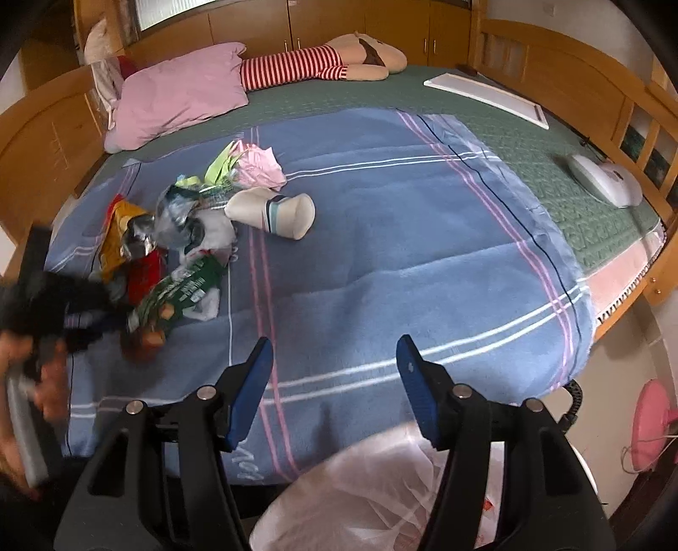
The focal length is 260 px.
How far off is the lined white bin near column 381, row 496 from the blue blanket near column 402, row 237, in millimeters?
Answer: approx 267 mm
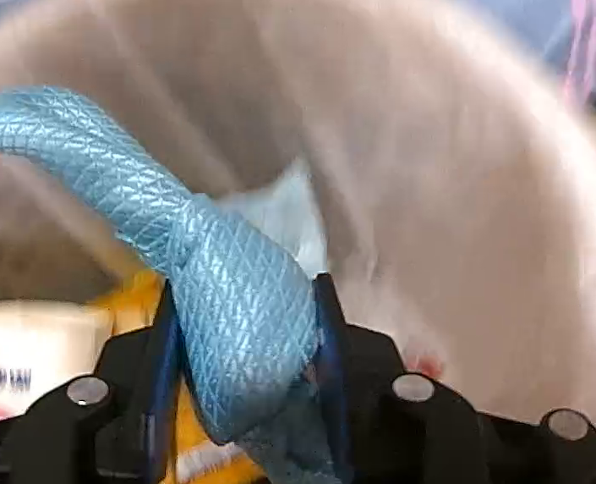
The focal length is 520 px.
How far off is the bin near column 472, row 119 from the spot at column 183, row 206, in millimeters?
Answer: approx 86 mm
